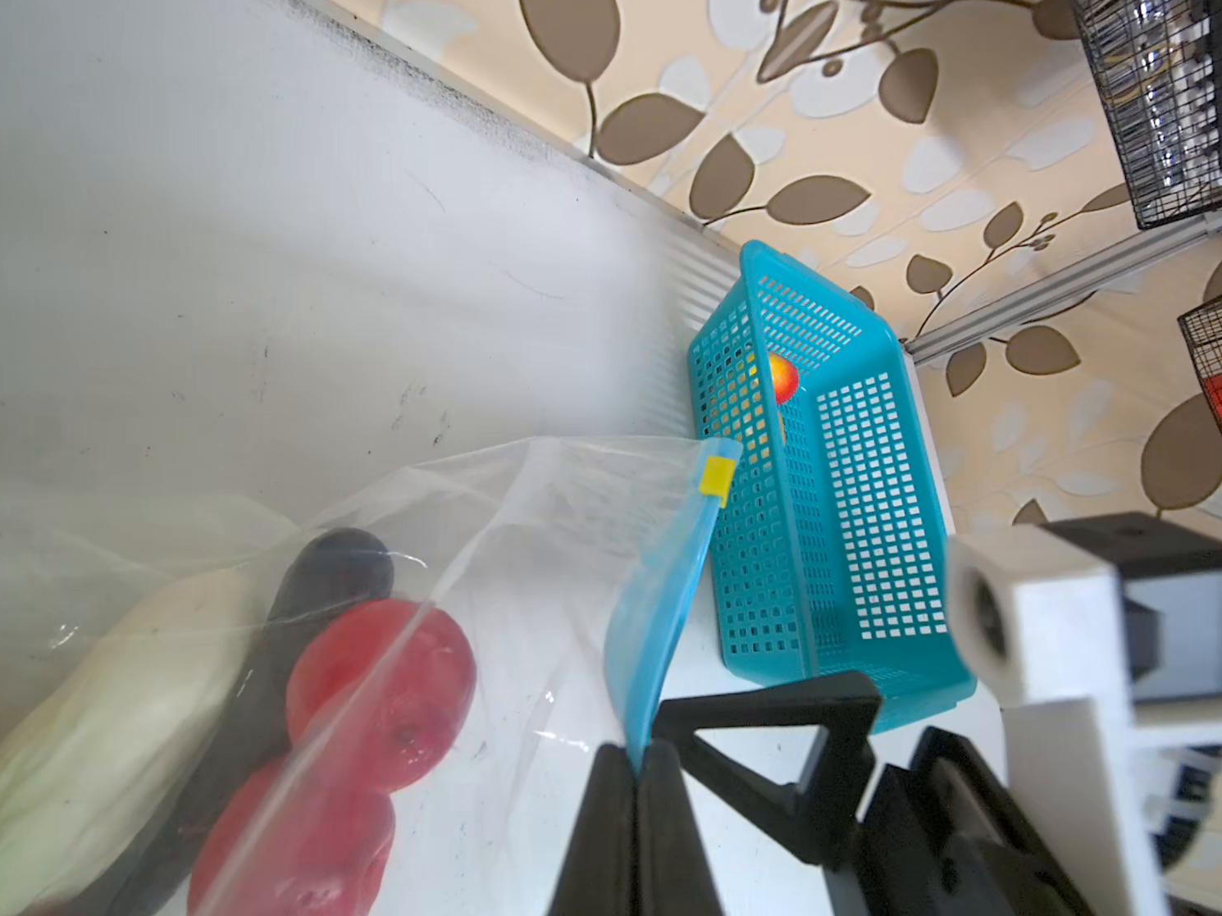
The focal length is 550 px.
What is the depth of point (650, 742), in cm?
9.0
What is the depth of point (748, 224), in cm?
64.7
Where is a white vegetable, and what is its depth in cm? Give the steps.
Location: (61, 796)
Edge pixels: (14, 731), (128, 843)
Span in the image = sqrt((128 - 14)^2 + (843 - 731)^2) = 160 px
True span: about 5.0 cm
Depth = focal length * true span / span in the image = 550 * 5.0 / 160 = 17.2 cm
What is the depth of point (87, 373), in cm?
24.1
